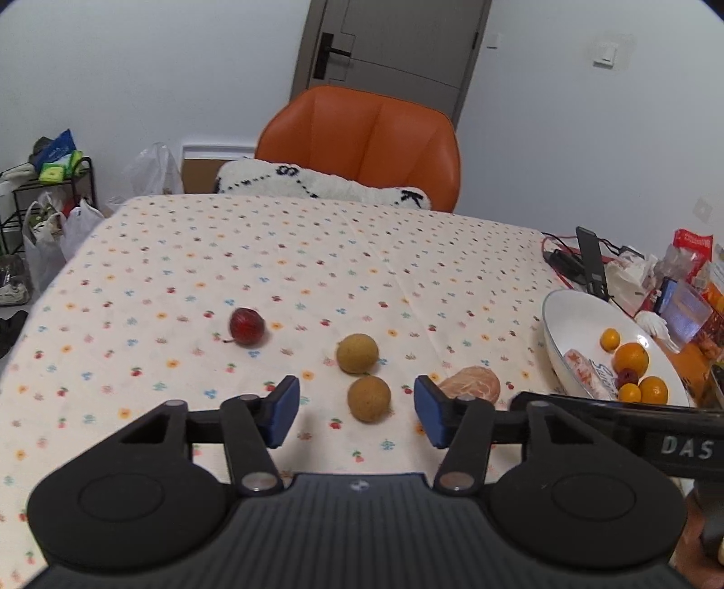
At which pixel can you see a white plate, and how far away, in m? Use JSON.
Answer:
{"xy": [570, 317], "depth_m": 0.304}

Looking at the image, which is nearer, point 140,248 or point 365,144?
point 140,248

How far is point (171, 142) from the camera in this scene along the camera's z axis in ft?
4.24

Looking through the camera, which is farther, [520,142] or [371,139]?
[520,142]

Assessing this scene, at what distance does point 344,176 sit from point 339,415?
0.69 metres

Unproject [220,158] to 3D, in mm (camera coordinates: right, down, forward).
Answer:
(-635, -664, 1356)

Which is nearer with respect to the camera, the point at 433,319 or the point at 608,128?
the point at 433,319

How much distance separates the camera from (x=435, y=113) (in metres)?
0.69

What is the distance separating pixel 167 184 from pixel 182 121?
13.31 inches

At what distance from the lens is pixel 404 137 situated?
0.71m

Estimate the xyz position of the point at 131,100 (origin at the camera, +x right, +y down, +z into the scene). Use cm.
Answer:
(-105.9, -94.4, 108.4)

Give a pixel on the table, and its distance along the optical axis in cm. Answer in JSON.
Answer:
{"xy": [226, 253], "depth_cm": 30.1}

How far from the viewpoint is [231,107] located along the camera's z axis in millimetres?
1286

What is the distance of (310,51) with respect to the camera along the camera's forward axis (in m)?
1.20

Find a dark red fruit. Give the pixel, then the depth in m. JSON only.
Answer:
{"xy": [246, 325], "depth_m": 0.209}

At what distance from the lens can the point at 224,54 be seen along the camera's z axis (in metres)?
1.11

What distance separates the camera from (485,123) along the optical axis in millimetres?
1368

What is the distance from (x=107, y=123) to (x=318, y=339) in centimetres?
170.3

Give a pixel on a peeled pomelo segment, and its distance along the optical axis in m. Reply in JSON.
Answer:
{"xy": [470, 383], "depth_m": 0.209}

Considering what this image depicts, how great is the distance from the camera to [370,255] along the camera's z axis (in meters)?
0.35

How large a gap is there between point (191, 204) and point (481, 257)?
0.37 m
